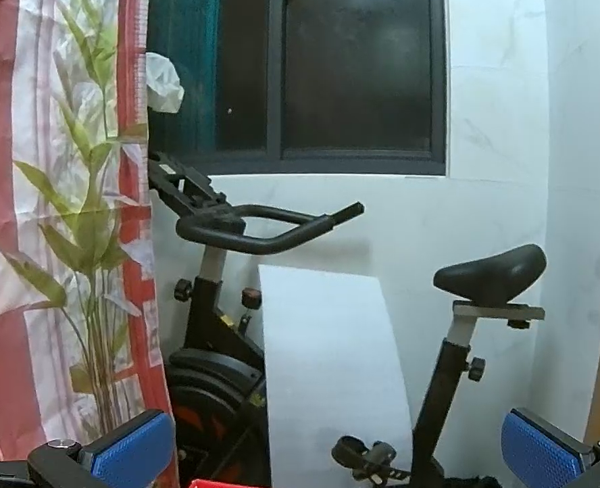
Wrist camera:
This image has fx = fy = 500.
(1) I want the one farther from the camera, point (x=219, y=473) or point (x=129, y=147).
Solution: Point (x=219, y=473)
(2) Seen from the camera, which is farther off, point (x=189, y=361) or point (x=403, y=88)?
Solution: Point (x=403, y=88)
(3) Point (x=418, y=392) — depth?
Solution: 132 cm
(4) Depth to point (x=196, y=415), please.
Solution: 120 cm
